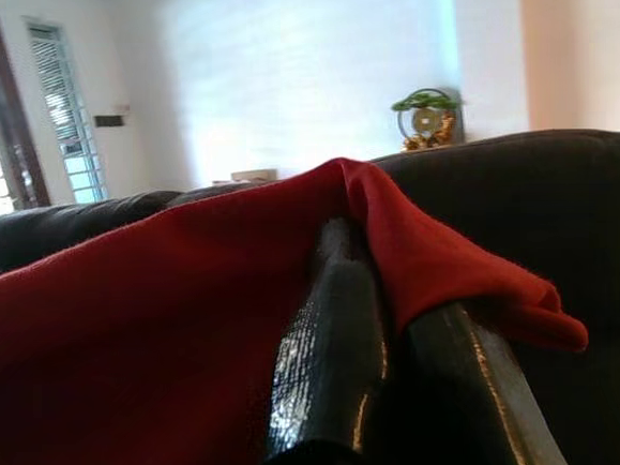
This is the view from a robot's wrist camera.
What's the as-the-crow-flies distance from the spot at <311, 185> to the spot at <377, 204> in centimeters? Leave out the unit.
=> 2.3
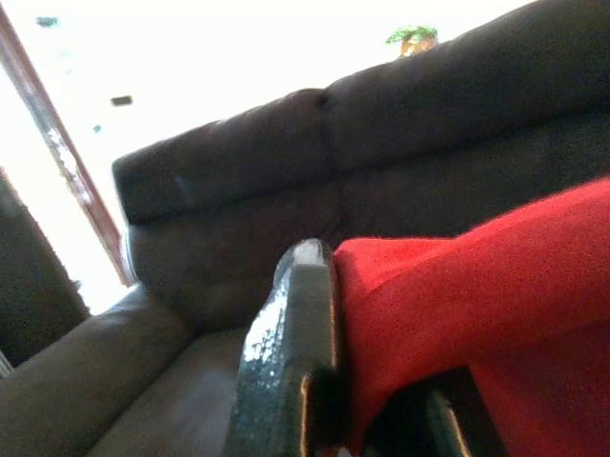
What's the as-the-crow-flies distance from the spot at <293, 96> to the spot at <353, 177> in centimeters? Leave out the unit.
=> 23.2
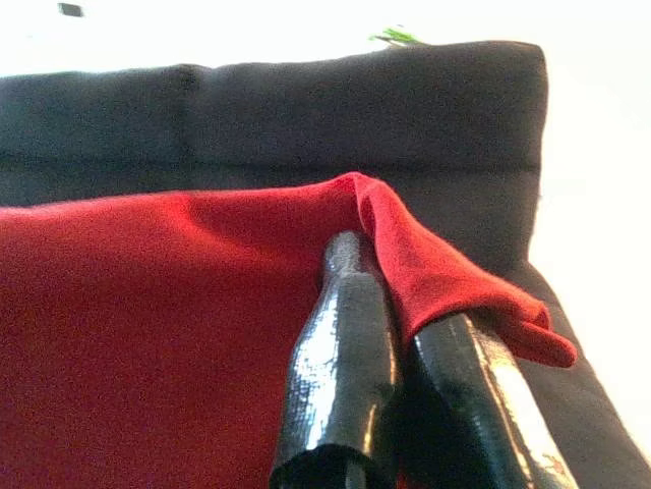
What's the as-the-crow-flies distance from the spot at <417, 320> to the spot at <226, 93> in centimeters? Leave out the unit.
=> 80.1
